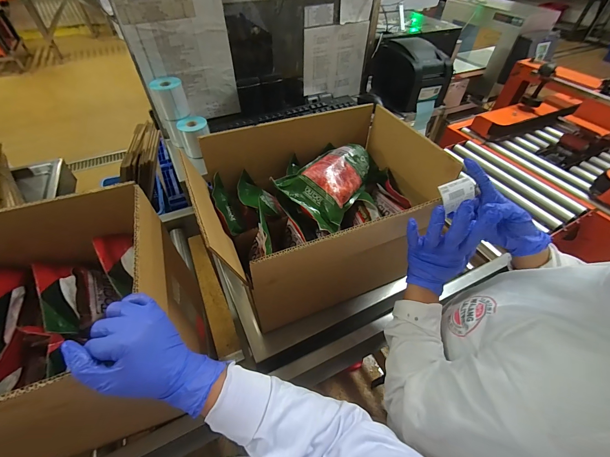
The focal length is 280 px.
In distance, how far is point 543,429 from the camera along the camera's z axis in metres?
0.254

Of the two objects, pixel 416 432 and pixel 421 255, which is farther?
pixel 421 255

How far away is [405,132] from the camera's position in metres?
0.579

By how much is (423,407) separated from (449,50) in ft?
5.457

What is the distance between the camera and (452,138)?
4.111 feet

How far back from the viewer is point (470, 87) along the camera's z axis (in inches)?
79.39

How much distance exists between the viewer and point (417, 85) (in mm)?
837

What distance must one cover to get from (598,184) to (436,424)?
40.57 inches

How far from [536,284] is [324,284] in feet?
1.264

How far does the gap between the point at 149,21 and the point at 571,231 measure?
1365mm

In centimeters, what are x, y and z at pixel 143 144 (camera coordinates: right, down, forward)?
(-89.6, -46.5, 155.4)

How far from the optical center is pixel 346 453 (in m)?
0.278

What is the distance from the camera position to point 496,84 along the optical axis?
1.882 m

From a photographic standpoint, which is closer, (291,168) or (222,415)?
(222,415)

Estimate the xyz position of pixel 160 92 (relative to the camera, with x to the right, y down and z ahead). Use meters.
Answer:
(-0.334, -0.314, 0.647)

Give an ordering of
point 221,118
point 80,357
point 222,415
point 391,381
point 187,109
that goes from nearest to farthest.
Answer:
point 80,357, point 222,415, point 391,381, point 187,109, point 221,118

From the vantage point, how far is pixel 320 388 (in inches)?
50.25

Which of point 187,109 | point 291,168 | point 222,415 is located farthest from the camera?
point 187,109

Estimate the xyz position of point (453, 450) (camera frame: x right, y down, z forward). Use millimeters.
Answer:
(173, 259, 326)

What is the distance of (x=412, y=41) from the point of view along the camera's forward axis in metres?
0.870

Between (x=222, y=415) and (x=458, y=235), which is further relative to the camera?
(x=458, y=235)

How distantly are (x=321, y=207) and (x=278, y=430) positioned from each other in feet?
1.224

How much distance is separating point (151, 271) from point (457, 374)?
412 mm
